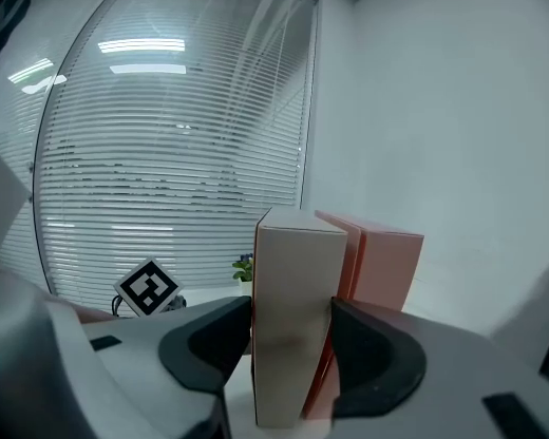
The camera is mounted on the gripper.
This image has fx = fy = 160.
Input: Need depth of the spot at pixel (237, 87) from the camera. Say it as you would aloud.
Output: fifty centimetres
Input: Which one is more in the foreground, the spot at pixel (297, 235) or the spot at pixel (147, 270)?
Output: the spot at pixel (297, 235)
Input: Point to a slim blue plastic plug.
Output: slim blue plastic plug not visible
